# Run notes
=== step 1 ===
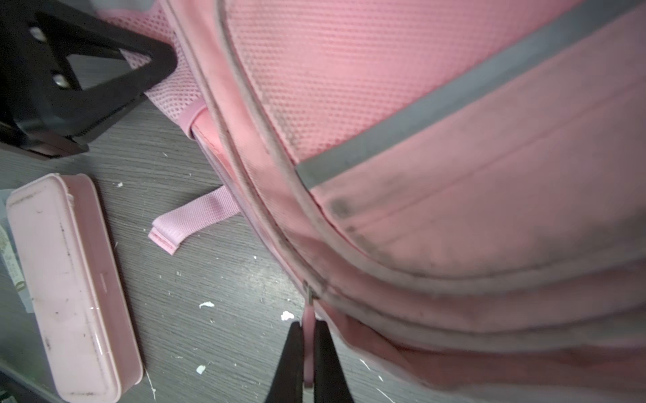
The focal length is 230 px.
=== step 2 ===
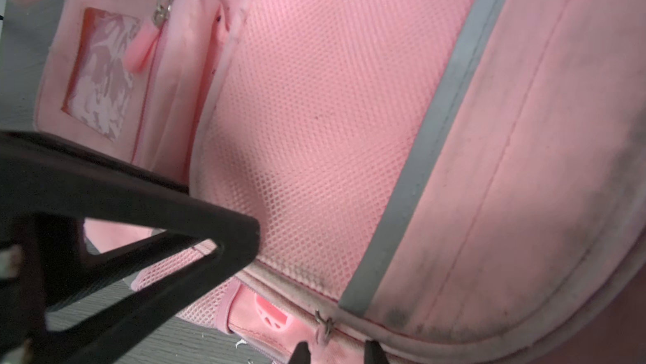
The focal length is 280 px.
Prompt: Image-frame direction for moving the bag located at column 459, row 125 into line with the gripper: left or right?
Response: left

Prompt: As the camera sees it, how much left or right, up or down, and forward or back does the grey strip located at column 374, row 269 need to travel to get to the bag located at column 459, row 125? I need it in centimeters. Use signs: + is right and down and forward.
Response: 2.6, -4.4, -0.7

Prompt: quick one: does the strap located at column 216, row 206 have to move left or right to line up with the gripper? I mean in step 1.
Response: right

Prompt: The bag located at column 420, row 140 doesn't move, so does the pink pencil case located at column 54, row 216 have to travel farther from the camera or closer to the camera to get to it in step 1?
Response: closer

